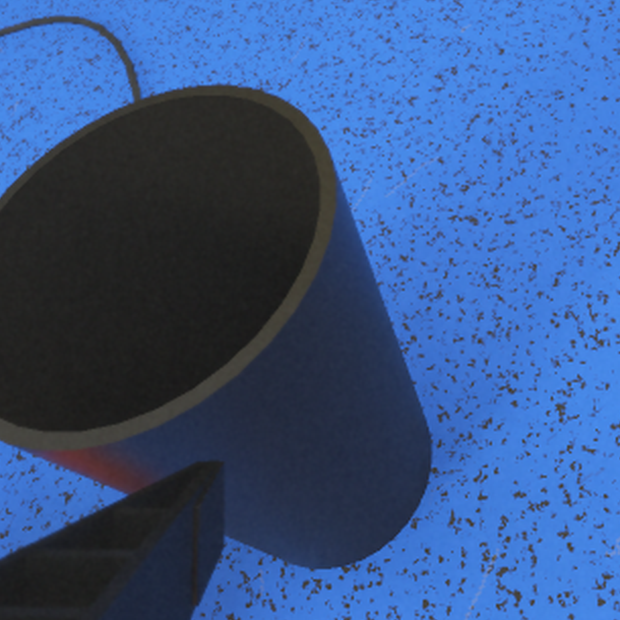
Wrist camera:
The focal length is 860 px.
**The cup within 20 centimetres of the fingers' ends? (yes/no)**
yes

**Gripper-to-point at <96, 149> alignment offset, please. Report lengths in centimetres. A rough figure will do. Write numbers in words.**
left: seven centimetres; up: six centimetres

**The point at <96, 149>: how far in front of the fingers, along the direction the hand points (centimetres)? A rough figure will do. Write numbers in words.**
six centimetres

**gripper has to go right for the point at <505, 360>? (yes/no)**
yes

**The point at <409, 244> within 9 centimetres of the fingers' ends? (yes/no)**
no

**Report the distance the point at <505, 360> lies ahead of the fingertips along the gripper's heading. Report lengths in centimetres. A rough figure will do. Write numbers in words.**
eleven centimetres

